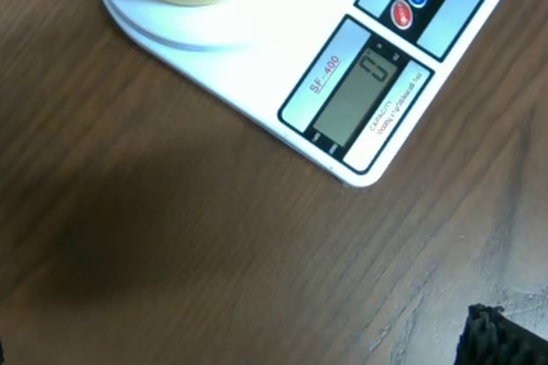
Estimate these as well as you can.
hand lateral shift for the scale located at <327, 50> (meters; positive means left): -0.051
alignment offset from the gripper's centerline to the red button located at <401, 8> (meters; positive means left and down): -0.090, -0.033
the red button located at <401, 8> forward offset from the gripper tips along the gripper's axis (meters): 0.200
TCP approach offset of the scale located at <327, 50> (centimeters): 18.9
